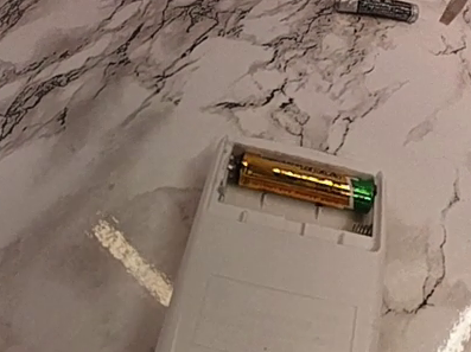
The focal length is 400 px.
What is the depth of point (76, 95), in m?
0.15
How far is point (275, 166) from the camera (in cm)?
11.8
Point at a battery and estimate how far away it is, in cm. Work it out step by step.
Position in the image: (278, 176)
Edge pixels: (230, 165), (374, 197)
Apparent size = sqrt((374 - 230)**2 + (197 - 165)**2) = 148 px
Actual size ~ 4.5 cm
Distance = focal length * actual size / apparent size = 400 * 4.5 / 148 = 12.2 cm
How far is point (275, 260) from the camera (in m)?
0.10
